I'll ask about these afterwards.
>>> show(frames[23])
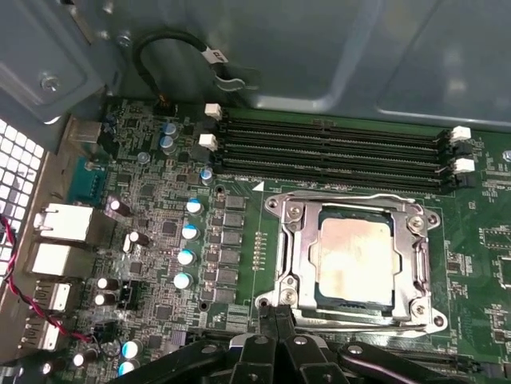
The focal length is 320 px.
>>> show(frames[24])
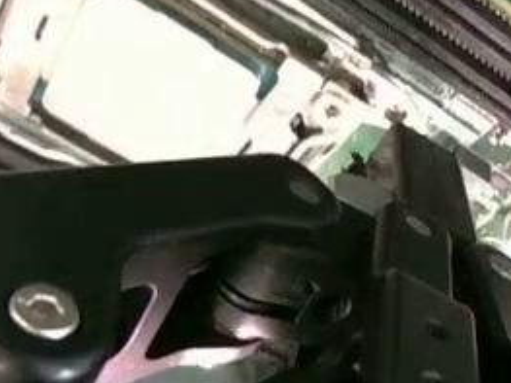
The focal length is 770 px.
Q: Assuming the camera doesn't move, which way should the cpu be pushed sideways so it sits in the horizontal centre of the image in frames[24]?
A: right
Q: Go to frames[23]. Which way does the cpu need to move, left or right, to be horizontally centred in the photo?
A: left
